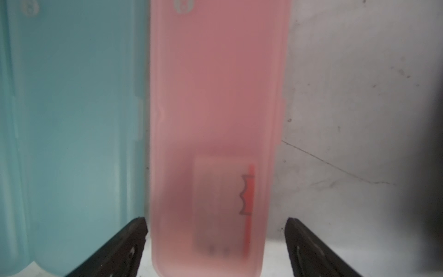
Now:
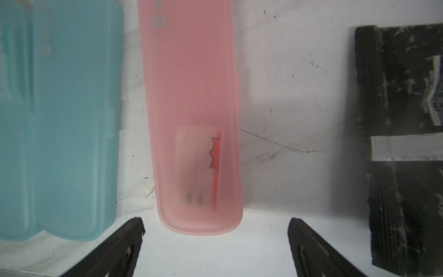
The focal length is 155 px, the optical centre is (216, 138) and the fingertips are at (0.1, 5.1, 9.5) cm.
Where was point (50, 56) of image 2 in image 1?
[37, 20]
